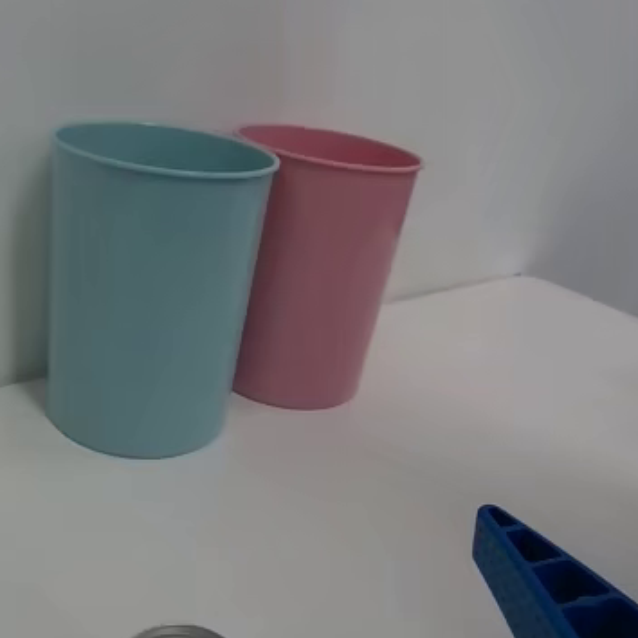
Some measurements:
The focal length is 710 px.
Q: What's the physical length of the light blue bin at 150,260?
(a) 17.5 centimeters
(b) 40.5 centimeters
(c) 26.7 centimeters
(d) 61.5 centimeters
A: (c)
Q: Please report the distance between the lens and the pink bin at 334,224.
(a) 236.9 centimeters
(b) 56.1 centimeters
(c) 115.3 centimeters
(d) 486.7 centimeters
A: (b)
Q: Before the grasp: does the light blue bin at 150,260 fit within a 26 centimeters grip aperture?
(a) No
(b) Yes
A: (b)
Q: From where this photo was taken, how far away is the light blue bin at 150,260?
(a) 29.2 centimeters
(b) 75.3 centimeters
(c) 120.9 centimeters
(d) 46.9 centimeters
A: (d)
